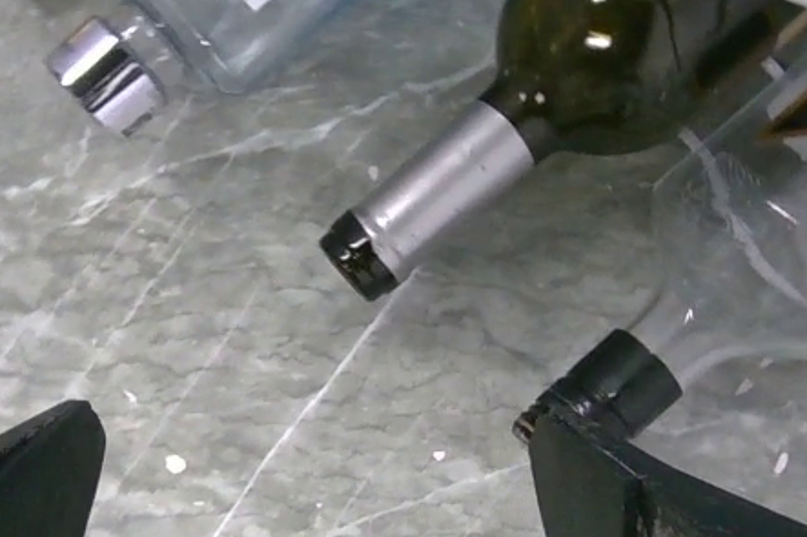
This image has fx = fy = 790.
If you covered the right half of this photo with your hand, would most of the silver cap at <91, 62> still be visible? Return JSON.
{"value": "yes"}
Suppose a bug flipped the camera feed horizontally. Would the green wine bottle at <634, 22> then show up to the right or left of the silver cap at <91, 62>? Return JSON.
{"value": "left"}
From the camera's view, to sweep the green wine bottle at <634, 22> away from the gripper, do you sweep to the left? Return JSON.
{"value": "no"}
